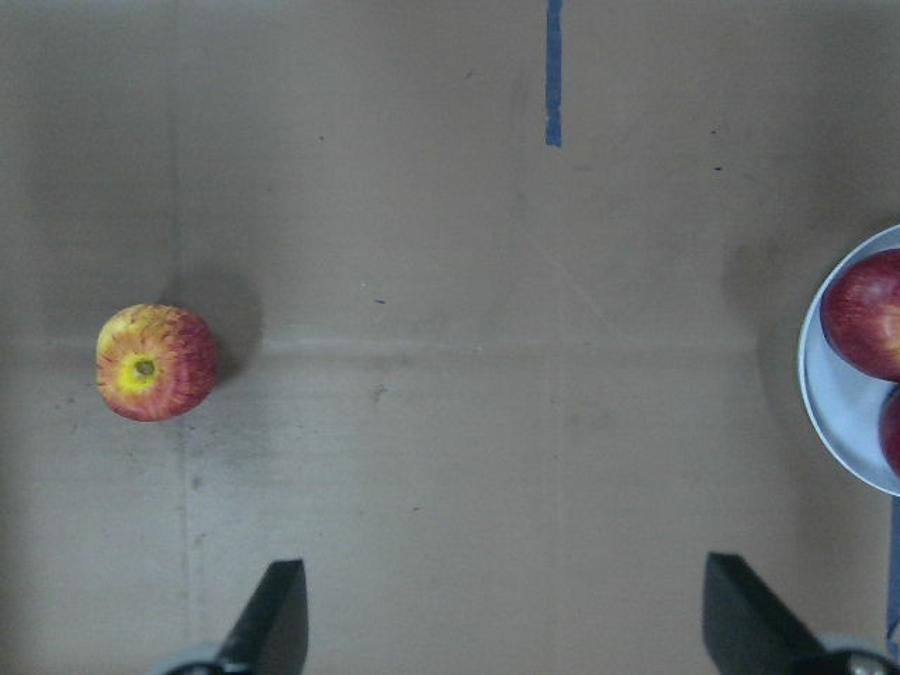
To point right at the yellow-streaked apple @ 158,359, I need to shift 0.181 meters to the left and 0.025 meters up.
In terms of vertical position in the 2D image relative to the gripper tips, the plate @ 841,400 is further up.
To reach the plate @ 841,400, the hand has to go right.
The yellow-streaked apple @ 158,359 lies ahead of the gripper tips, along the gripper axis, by 0.211 meters.
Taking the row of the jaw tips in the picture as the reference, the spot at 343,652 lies below it.
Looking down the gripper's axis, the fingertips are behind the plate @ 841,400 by 0.270 meters.
